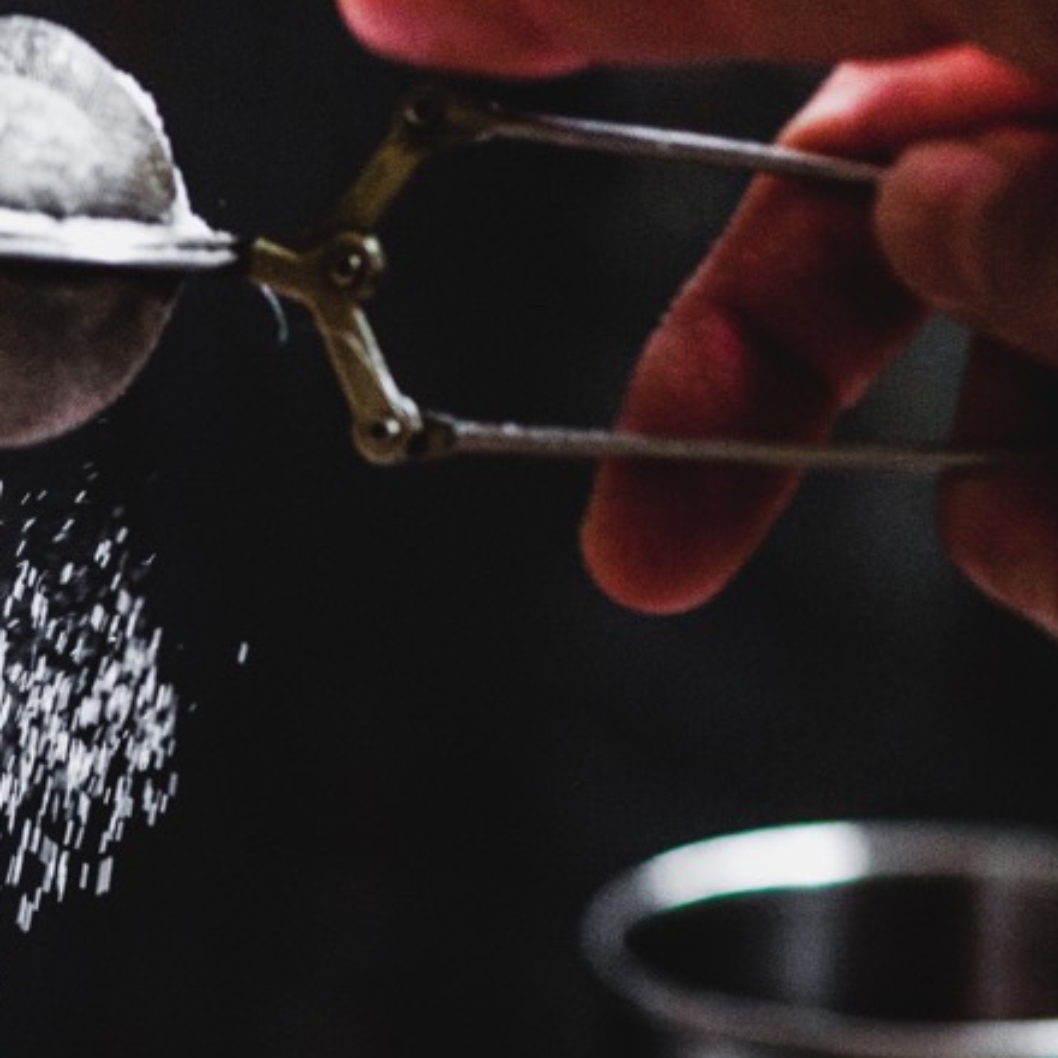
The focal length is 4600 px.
<question>Along the viewing direction, how far away is the fine mesh sieve? A rough figure will do.</question>
<answer>It's about 44cm away.</answer>
<question>the spot at pixel (987,501) vs the spot at pixel (37,215), which is further away</question>
<answer>That would be the spot at pixel (987,501).</answer>
<question>How distant is the sieve metal handle at (453,434) from the fine mesh sieve at (99,234)? A rough figure will do.</question>
<answer>My estimate is 4cm.</answer>
<question>Looking at this photo, what's the depth of the sieve metal handle? A rough figure will do.</question>
<answer>45cm.</answer>
<question>At what distance from the camera does the spot at pixel (809,25) appear? A rough figure will do.</question>
<answer>Close to 47cm.</answer>
<question>Say the depth of the spot at pixel (667,496). A rough figure will do.</question>
<answer>52cm or so.</answer>
